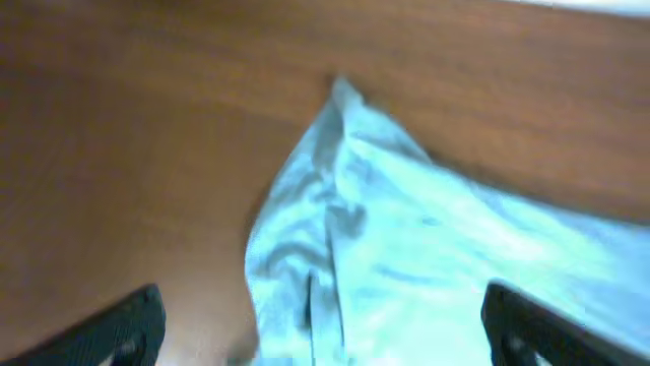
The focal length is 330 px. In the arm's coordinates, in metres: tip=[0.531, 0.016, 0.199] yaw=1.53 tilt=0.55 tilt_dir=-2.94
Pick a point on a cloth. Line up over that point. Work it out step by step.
Cloth: pixel (384, 239)
Going straight down, the gripper lands at: (358, 239)
Offset right in the picture ≈ 0.023 m
Offset up in the picture ≈ 0.001 m
Picture right, in the arm's axes = (cos(yaw), sin(yaw)) = (cos(1.53), sin(1.53)) = (0.041, 0.999)
Picture up, in the arm's axes = (-sin(yaw), cos(yaw)) = (-0.999, 0.041)
Move = offset right × picture right + offset up × picture up = 0.023 × (0.041, 0.999) + 0.001 × (-0.999, 0.041) = (0.000, 0.023) m
Goal = tip + move = (0.531, 0.016) + (0.000, 0.023) = (0.531, 0.039) m
Length of the move = √(0.000² + 0.023²) = 0.023 m
Lined up before the move (within 0.02 m)? 0.023 ≥ 0.02, so no
